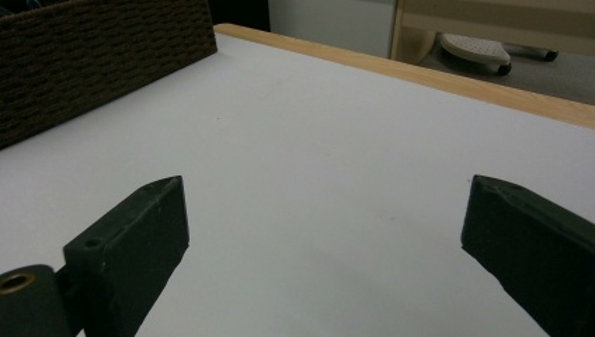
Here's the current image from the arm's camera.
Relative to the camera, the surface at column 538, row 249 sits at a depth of 7 cm.
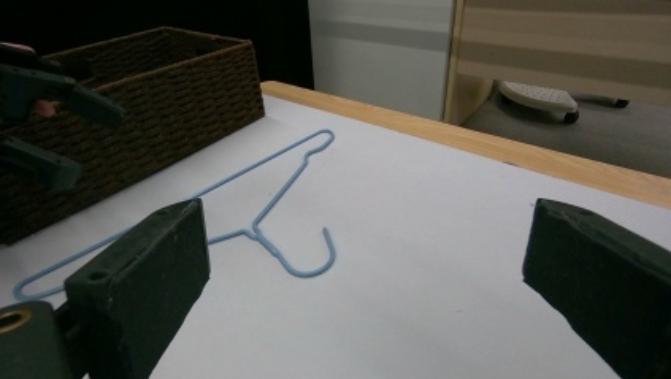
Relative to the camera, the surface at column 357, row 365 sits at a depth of 24 cm.
